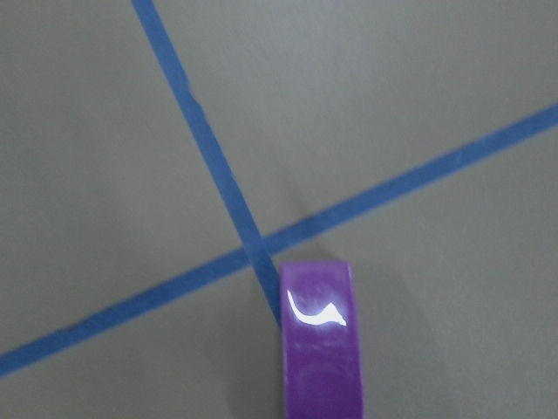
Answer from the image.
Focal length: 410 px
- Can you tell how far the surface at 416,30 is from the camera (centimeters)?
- 20.8 cm
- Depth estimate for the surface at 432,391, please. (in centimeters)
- 19.3 cm
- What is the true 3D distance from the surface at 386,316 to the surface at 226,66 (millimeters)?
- 148 mm
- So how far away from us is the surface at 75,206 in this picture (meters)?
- 0.203 m
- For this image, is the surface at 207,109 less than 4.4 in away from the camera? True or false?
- false
